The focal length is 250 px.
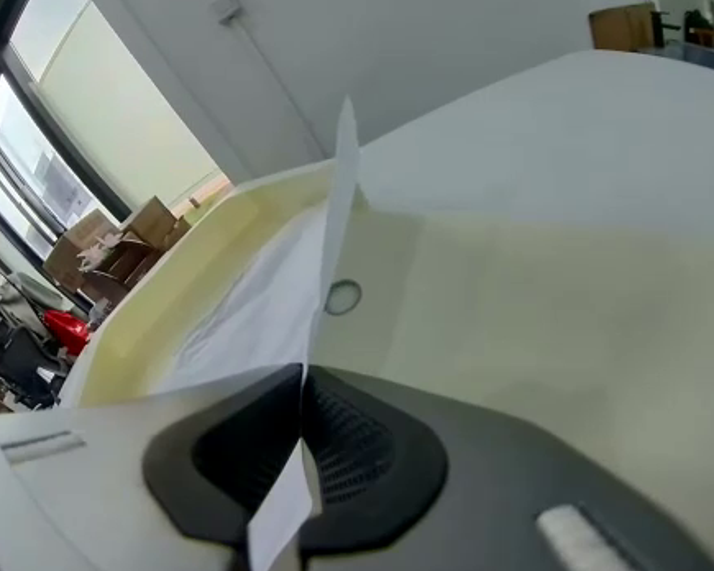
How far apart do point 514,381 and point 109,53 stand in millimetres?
1712

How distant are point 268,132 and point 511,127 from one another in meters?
0.796

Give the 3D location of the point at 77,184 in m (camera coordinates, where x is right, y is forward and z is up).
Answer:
(-1.796, 0.895, 0.601)

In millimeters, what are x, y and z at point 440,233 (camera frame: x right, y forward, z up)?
(60, 173, 35)

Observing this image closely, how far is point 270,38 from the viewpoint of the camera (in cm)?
50.9

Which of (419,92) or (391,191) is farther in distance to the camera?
(419,92)

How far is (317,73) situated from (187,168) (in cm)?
90.5

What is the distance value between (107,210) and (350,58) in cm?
170.6

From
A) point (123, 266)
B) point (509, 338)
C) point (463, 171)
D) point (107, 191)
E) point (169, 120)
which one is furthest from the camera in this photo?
point (107, 191)

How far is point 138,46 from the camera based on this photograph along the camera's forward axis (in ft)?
1.258

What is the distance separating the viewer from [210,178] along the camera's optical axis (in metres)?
1.106

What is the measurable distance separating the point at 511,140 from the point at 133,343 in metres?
0.449

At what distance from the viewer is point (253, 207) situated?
28.9 cm

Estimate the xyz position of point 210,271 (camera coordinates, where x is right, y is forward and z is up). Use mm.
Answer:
(-180, 273, 13)

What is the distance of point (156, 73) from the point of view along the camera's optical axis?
47.2 centimetres

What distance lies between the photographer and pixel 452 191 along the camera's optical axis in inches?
7.76

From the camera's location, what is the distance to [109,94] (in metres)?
0.628

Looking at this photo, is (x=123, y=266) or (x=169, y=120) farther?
(x=169, y=120)

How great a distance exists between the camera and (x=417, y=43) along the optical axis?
0.587 m

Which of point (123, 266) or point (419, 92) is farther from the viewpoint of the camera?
point (419, 92)

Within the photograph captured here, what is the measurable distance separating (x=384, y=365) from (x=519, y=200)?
142mm

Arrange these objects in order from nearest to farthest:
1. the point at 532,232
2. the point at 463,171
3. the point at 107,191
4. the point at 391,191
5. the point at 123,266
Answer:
the point at 532,232
the point at 463,171
the point at 391,191
the point at 123,266
the point at 107,191

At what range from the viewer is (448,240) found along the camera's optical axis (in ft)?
0.545
